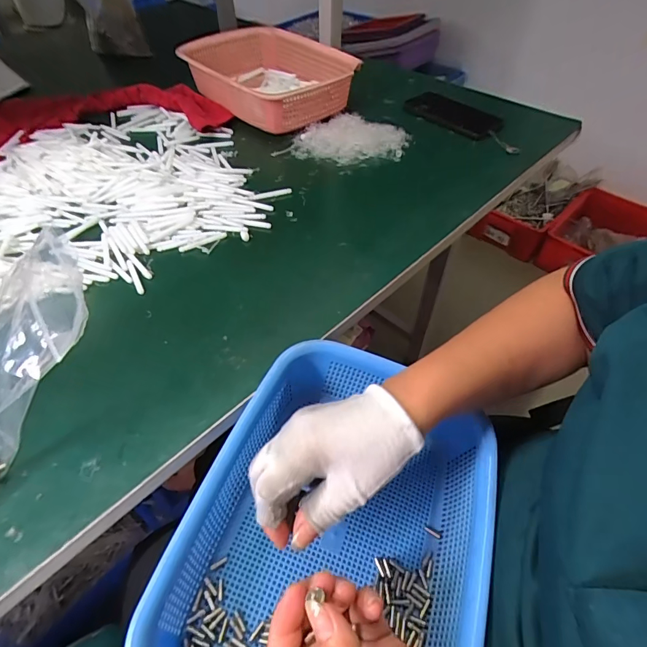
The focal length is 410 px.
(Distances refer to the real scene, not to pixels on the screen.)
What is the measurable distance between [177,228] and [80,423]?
254 mm

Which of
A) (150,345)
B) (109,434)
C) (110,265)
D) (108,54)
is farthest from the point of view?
(108,54)

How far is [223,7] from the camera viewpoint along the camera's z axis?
2.695ft

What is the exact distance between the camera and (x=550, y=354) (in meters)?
0.334

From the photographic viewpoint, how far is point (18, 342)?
258mm

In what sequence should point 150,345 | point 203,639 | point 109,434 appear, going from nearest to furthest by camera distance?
1. point 203,639
2. point 109,434
3. point 150,345

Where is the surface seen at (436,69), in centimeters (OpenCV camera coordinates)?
(46.4, -103.9, 167.8)

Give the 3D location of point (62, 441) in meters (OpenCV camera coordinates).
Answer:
(-0.216, 0.098, 0.339)

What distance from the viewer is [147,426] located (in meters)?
0.344

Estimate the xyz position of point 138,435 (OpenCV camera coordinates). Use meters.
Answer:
(-0.153, 0.093, 0.339)

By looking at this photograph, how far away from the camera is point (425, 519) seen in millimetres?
369

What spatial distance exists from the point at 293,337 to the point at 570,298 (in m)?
0.245

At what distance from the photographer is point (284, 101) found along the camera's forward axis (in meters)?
0.601

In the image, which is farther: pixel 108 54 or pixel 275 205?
pixel 108 54

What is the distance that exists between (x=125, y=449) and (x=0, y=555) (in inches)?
3.91

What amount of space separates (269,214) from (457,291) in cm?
122.0

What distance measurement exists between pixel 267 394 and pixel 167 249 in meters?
0.241

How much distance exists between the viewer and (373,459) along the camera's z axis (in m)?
0.265

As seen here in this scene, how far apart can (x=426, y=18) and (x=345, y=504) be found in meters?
1.742

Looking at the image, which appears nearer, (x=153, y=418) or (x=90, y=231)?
(x=153, y=418)

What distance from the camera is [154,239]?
49.1cm

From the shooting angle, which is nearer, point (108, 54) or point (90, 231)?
point (90, 231)

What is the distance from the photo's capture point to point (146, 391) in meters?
0.371
